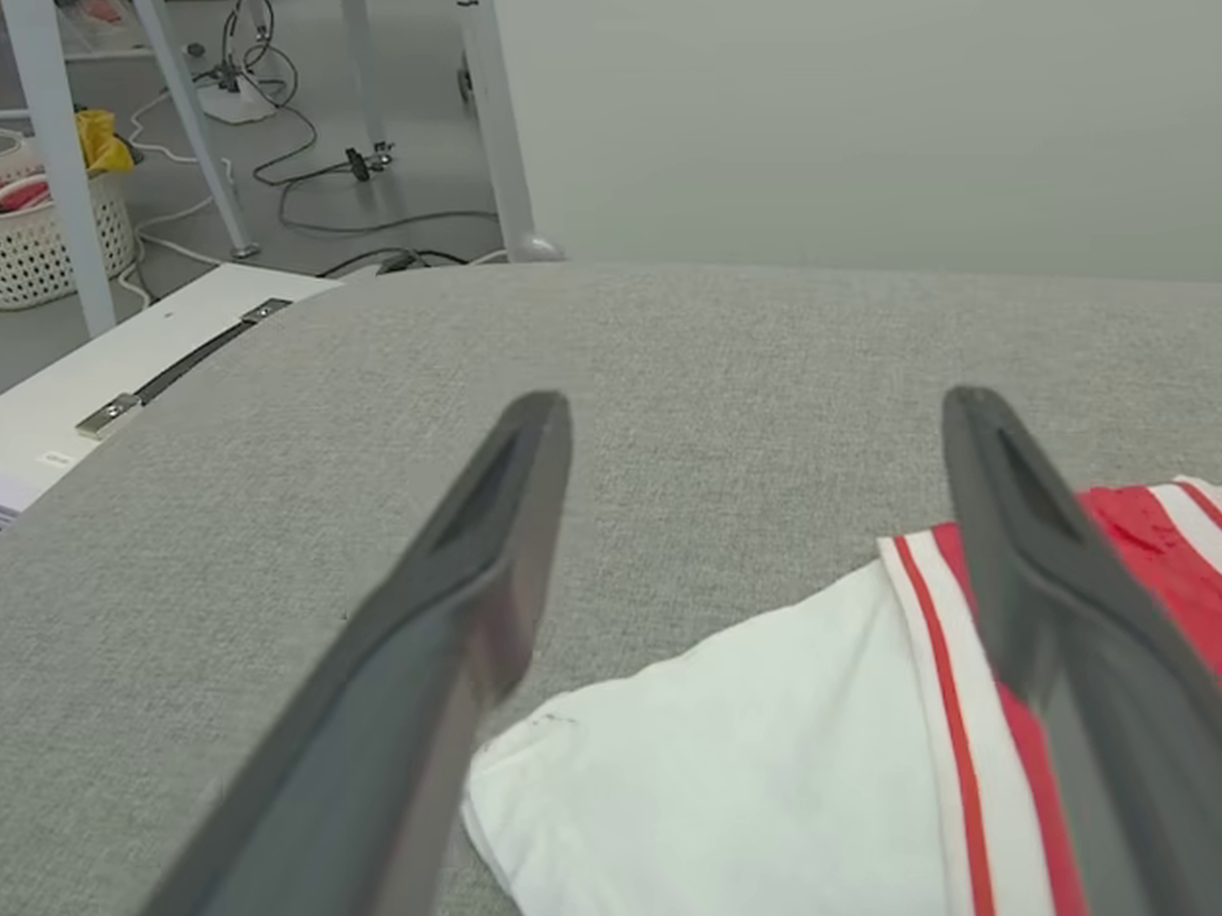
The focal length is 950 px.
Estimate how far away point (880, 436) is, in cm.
31.1
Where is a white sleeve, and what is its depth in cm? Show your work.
Pixel: (705, 820)
Endpoints: (510, 892), (937, 817)
Apparent span = √((937 - 510)² + (892 - 817)²) = 434 px
Real span ≈ 9.1 cm
Depth = focal length · real span / apparent span = 950 · 9.1 / 434 = 19.9 cm
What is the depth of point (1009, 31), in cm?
57.2
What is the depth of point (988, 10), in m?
0.568
